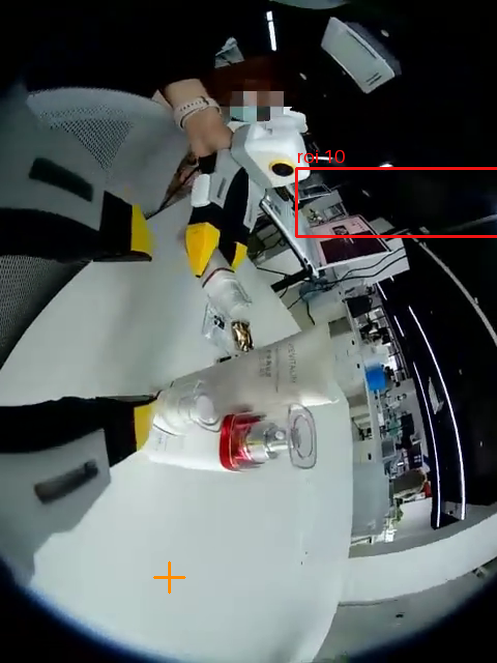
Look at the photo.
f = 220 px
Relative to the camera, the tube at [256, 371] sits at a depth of 15.0cm.
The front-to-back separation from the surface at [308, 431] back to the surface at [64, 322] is 3.6cm.
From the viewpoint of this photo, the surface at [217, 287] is 19.0cm away.
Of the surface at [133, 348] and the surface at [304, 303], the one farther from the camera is the surface at [304, 303].
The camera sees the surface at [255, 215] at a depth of 23.2cm.
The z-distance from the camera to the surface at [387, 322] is 438.2cm.
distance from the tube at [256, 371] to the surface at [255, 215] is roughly 18.2cm
